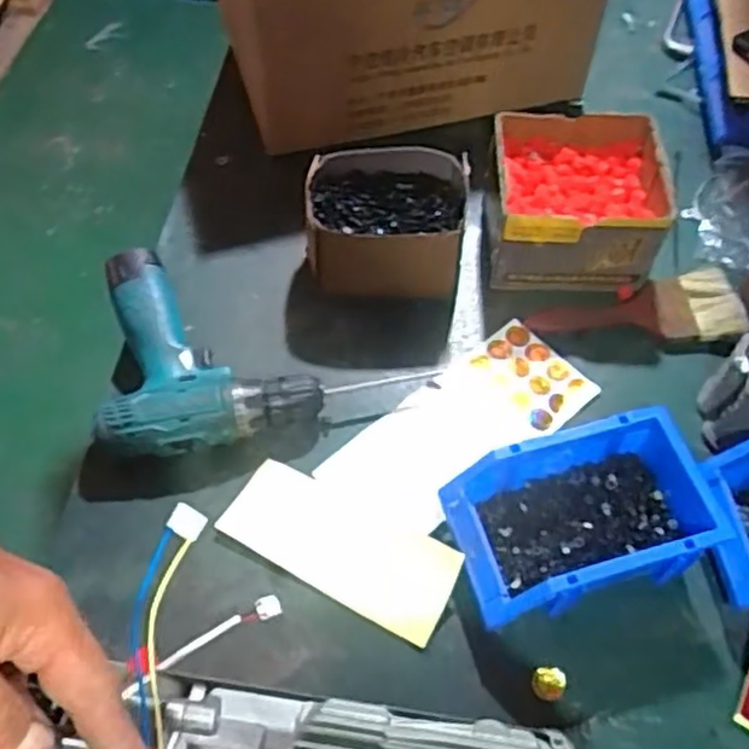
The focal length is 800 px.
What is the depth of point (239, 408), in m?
0.68
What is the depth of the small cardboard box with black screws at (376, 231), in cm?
74.7
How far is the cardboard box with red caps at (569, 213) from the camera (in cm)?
75.5
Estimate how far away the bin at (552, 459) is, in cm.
60.2
